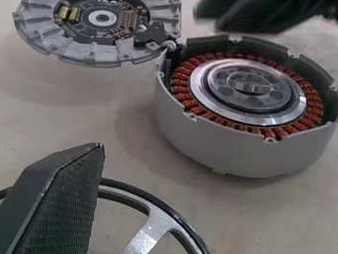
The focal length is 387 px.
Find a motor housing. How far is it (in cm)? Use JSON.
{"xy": [227, 139], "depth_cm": 15.1}
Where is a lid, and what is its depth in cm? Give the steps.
Pixel: (42, 14)
Edges: (16, 9), (180, 27)
Size in pixels = √((180 - 16)² + (27 - 9)²) = 165 px
Actual size ≈ 8.3 cm
Distance from the camera = focal length · actual size / size in pixels = 387 · 8.3 / 165 = 19.5 cm
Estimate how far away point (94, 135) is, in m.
0.174
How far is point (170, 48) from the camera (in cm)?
18.7
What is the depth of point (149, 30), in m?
0.195
